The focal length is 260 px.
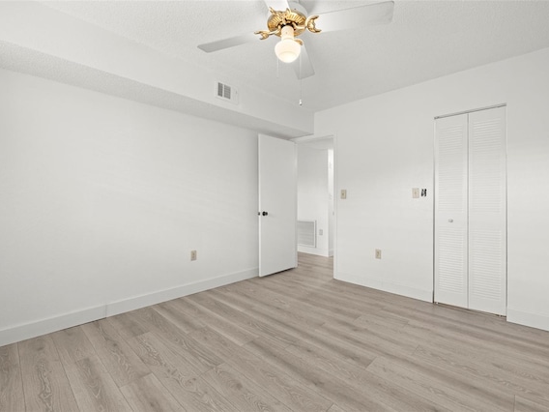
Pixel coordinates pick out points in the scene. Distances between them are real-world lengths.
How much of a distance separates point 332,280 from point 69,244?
2985 mm

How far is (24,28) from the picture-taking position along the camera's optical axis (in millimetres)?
1834

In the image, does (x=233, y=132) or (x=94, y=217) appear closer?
(x=94, y=217)

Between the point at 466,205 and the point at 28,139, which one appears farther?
the point at 466,205

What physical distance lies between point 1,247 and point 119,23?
195cm

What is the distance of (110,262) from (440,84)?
153 inches

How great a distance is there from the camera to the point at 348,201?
3604 millimetres

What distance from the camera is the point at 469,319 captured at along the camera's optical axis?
2.42 metres

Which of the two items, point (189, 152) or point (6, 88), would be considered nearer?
point (6, 88)

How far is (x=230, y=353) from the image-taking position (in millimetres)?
1939

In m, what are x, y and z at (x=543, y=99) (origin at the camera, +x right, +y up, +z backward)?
(2.38, 0.94, -2.24)

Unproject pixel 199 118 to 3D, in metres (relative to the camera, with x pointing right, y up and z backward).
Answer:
(-0.90, 1.06, -3.25)

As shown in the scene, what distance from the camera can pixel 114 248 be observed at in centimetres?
266

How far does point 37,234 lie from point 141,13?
194 cm

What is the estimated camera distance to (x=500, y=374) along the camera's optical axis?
5.36 ft

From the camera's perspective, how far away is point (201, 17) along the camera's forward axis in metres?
1.95

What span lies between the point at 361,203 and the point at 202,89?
2.33m

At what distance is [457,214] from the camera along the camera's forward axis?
107 inches

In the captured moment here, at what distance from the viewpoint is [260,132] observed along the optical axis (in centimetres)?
393

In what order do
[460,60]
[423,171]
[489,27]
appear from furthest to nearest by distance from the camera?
1. [423,171]
2. [460,60]
3. [489,27]

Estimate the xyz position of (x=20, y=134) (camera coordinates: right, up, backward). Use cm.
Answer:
(-201, 57, -218)

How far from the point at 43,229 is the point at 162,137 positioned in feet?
4.44

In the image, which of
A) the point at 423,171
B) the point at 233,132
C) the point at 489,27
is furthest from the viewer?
the point at 233,132
